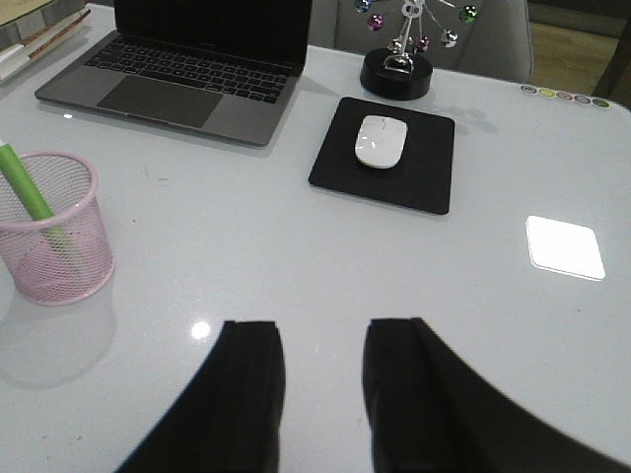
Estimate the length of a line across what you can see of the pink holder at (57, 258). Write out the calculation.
True span ≈ 12.8 cm
Edge pixels: (36, 151), (65, 303)
Span in pixels = √((65 - 36)² + (303 - 151)²) = 155 px
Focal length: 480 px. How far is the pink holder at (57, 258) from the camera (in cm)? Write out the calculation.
Depth = focal length · true span / span in pixels = 480 · 12.8 / 155 = 39.6 cm
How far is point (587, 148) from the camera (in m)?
0.670
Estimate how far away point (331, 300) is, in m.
0.447
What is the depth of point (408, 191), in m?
0.565
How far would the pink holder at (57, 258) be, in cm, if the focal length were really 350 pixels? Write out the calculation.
Depth = focal length · true span / span in pixels = 350 · 12.8 / 155 = 28.9 cm
